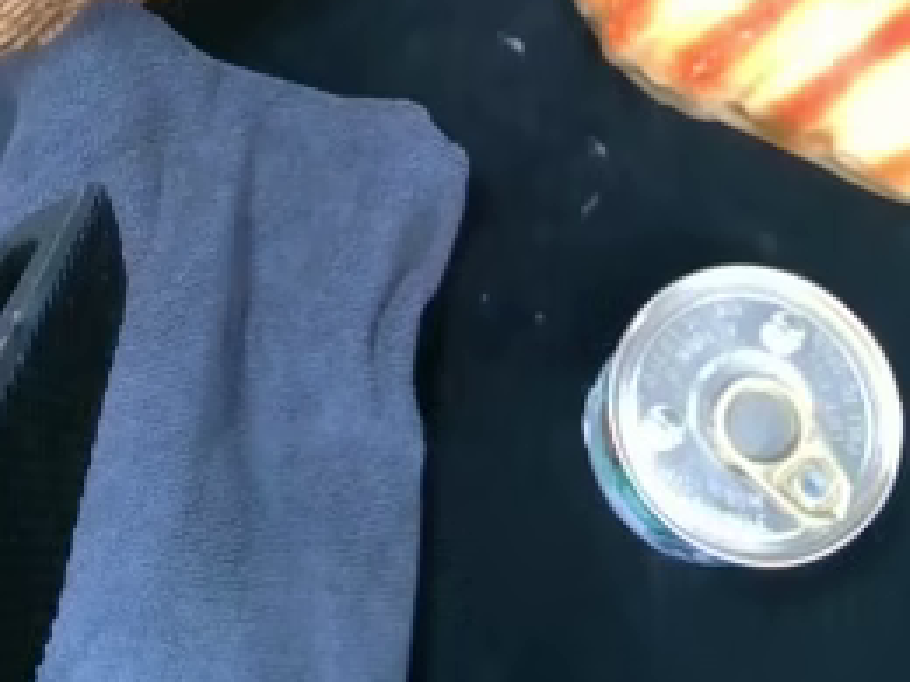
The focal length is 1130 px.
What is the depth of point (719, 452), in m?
0.245
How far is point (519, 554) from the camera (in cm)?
26.6
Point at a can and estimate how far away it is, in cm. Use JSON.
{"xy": [743, 410], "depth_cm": 24.9}
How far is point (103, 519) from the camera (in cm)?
23.9
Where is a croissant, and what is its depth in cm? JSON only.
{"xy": [754, 8], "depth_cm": 28.3}
